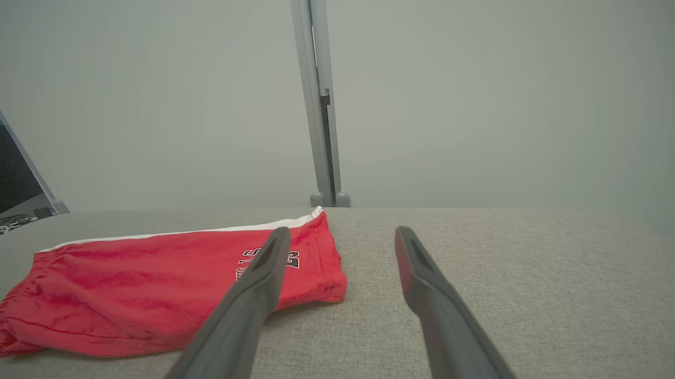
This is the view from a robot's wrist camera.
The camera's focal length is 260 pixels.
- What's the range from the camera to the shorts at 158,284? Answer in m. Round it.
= 0.22
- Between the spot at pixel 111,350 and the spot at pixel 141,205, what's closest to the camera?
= spot at pixel 111,350
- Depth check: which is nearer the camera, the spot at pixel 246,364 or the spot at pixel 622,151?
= spot at pixel 246,364
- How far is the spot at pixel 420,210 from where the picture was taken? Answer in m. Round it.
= 0.37
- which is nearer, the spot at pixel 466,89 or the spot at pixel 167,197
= spot at pixel 466,89
